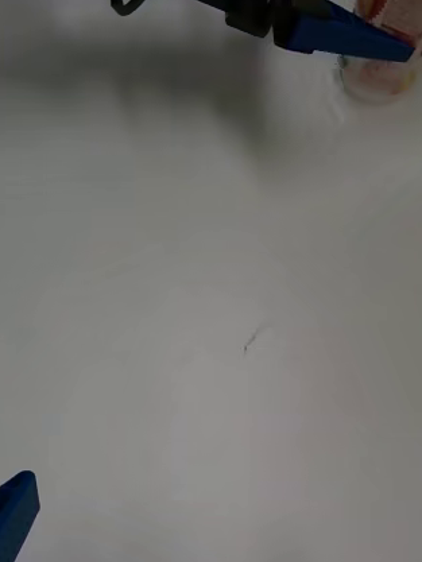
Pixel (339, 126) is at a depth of 43 centimeters.
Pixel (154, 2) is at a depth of 46 centimeters.
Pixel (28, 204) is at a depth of 37 centimeters.
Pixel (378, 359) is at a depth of 34 centimeters.
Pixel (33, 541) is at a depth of 27 centimeters.
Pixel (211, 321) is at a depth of 34 centimeters.
